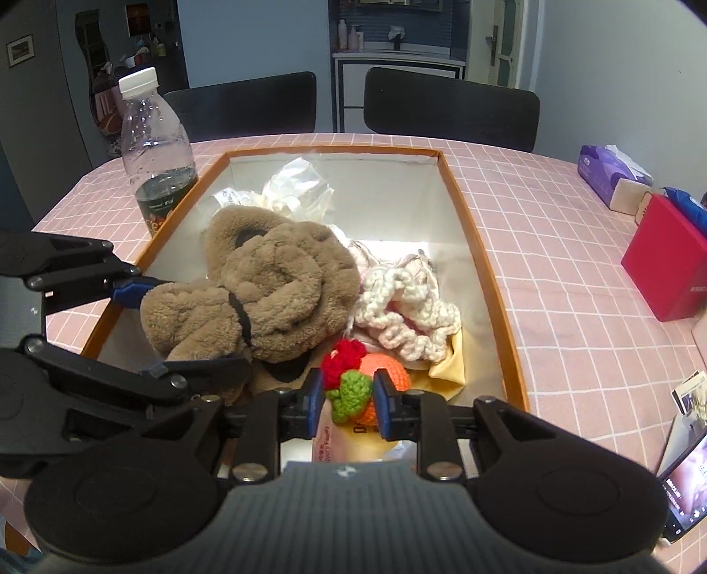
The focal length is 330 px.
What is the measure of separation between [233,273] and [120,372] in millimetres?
88

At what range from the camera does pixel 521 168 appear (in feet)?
1.729

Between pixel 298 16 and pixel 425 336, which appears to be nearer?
pixel 425 336

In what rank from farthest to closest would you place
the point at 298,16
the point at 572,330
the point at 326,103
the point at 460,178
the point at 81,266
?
1. the point at 326,103
2. the point at 298,16
3. the point at 460,178
4. the point at 572,330
5. the point at 81,266

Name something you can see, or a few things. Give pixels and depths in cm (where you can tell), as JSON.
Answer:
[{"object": "tissue pack", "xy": [614, 172], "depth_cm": 41.3}, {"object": "orange-rimmed box", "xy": [468, 230], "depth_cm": 20.7}, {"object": "water bottle", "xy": [154, 146]}, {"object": "red box", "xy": [663, 274]}, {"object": "brown plush toy", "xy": [264, 291], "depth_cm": 17.3}]

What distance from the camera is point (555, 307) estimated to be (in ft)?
0.974

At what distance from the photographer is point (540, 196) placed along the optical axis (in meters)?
0.457

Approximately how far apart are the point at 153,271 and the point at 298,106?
0.606m

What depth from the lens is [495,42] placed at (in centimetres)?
124.8

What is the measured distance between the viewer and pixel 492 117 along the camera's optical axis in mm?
607

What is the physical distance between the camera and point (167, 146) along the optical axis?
0.214m

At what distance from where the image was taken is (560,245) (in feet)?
1.209

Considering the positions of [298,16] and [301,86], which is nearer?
[301,86]

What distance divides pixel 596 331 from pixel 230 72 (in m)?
2.119

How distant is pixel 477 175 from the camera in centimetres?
49.2

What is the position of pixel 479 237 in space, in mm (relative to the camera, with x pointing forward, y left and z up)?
(188, -80, 37)

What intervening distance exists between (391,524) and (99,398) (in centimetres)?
10.8

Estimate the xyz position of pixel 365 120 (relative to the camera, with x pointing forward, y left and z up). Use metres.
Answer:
(0.696, -0.042, 0.416)
